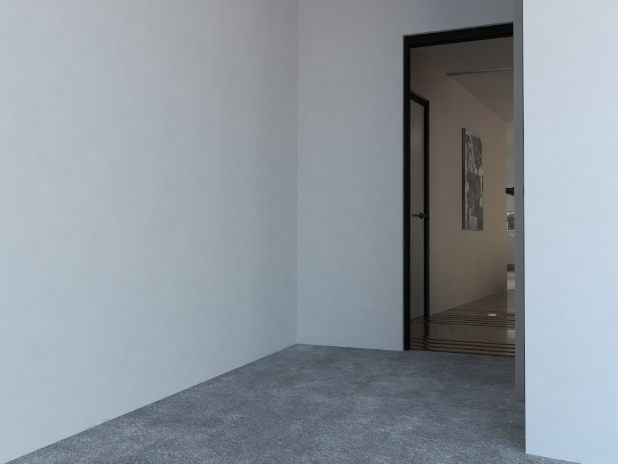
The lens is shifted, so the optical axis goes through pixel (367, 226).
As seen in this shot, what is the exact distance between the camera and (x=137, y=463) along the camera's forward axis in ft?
5.64

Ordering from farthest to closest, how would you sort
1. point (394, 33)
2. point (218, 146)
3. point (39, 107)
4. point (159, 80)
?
1. point (394, 33)
2. point (218, 146)
3. point (159, 80)
4. point (39, 107)

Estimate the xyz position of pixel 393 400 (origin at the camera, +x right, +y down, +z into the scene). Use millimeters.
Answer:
(116, 787, 2401)

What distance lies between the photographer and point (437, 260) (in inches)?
210

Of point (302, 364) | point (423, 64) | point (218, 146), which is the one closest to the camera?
point (218, 146)

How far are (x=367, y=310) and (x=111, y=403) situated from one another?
1.77 metres

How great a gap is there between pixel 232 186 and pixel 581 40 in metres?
1.94

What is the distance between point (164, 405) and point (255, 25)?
2205 mm

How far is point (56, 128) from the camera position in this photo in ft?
6.26

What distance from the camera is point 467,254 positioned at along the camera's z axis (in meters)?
6.23

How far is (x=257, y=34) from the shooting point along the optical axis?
10.6 feet

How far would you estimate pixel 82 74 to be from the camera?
2018mm

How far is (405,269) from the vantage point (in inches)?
139

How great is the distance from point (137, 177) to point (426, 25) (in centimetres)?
214

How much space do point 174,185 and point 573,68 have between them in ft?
5.89

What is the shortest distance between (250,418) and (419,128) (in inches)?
139

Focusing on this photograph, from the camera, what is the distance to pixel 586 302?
173cm

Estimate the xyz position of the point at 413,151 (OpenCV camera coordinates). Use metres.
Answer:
(0.43, -0.70, 4.96)

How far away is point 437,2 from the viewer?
347 cm

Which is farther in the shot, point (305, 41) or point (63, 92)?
point (305, 41)

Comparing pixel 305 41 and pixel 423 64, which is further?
pixel 423 64

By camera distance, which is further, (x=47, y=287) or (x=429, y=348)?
(x=429, y=348)

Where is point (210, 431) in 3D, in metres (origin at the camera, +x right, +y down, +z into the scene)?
(-0.60, 0.77, 2.01)
